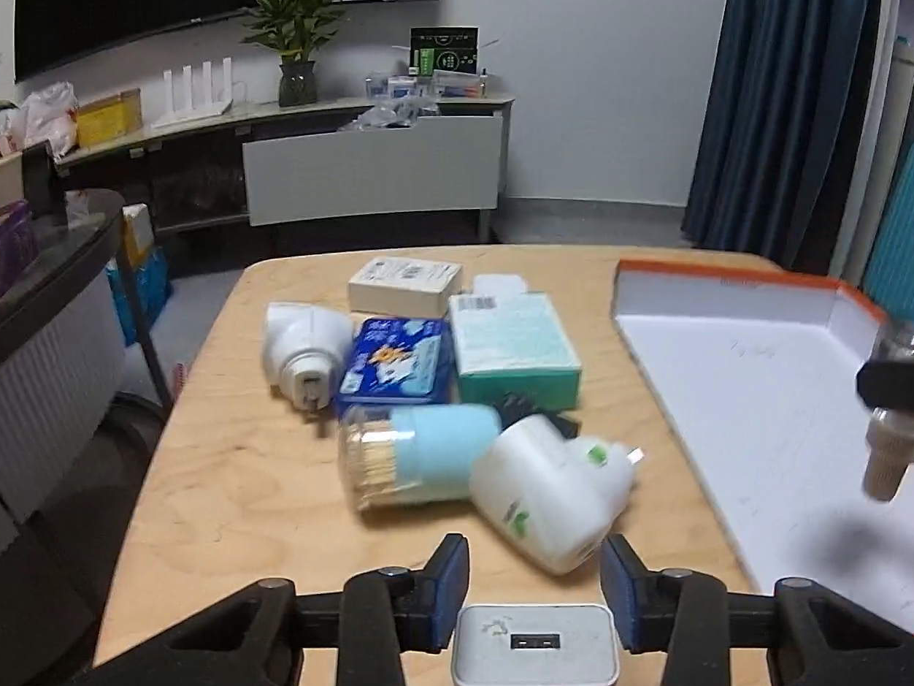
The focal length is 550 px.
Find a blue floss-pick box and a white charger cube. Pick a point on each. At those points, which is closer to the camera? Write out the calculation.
Blue floss-pick box: pixel (401, 360), depth ≈ 29.3 cm
White charger cube: pixel (515, 650), depth ≈ 11.4 cm
Comparison: 11.4 < 29.3
Closer: white charger cube
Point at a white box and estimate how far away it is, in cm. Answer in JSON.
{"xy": [393, 284], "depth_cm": 38.2}
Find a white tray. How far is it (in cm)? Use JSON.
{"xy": [750, 363], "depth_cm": 38.1}
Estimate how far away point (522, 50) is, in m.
1.342
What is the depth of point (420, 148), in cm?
107.5
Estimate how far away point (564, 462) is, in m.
0.216
